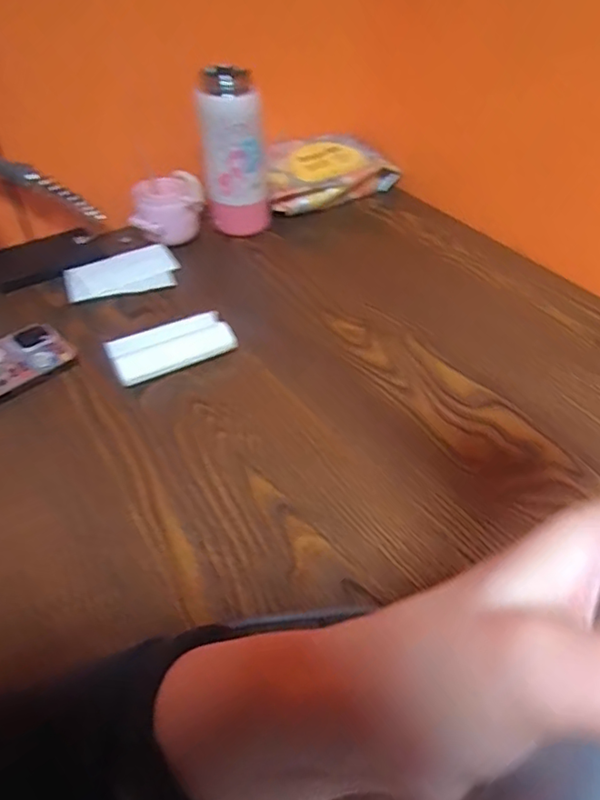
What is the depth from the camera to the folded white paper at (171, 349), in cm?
52.6
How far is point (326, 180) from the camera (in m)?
0.711
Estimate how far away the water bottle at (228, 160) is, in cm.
62.2
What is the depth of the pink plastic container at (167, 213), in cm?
64.6
